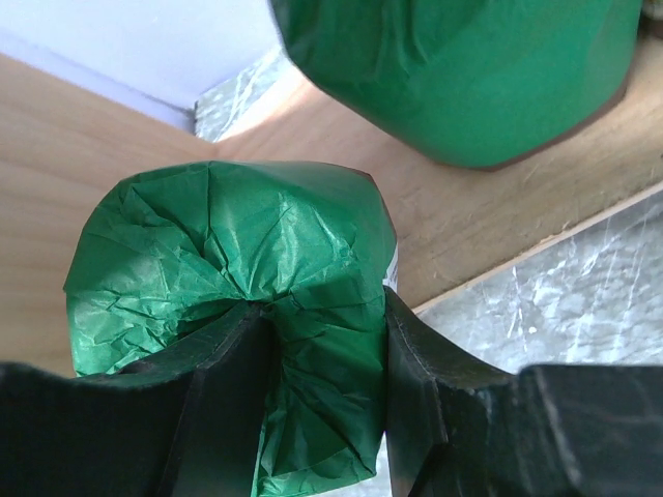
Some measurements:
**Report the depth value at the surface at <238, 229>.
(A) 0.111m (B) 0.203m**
(A)

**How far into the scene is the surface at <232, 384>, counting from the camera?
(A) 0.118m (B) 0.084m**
(B)

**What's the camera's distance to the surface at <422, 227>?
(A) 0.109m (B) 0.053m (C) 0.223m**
(C)

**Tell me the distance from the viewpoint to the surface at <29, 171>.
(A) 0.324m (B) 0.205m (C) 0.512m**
(B)

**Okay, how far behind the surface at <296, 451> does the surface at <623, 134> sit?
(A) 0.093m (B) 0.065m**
(B)

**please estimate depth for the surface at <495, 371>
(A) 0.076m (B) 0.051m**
(A)

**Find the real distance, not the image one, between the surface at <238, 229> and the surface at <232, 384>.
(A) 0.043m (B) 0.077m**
(A)

